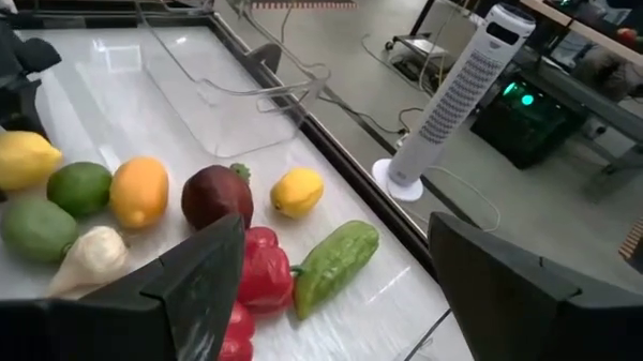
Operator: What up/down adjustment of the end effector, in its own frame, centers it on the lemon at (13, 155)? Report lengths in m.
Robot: Down: 0.035 meters.
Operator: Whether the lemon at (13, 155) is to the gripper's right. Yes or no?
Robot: No.
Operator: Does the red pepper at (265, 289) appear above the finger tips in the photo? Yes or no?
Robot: No.
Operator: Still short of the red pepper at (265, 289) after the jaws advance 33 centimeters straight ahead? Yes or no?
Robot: No.
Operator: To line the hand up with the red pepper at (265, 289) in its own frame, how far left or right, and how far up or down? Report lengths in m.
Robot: Left: 0.044 meters, then down: 0.136 meters.
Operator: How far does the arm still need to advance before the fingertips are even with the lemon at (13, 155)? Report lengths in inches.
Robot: 7.1 inches.
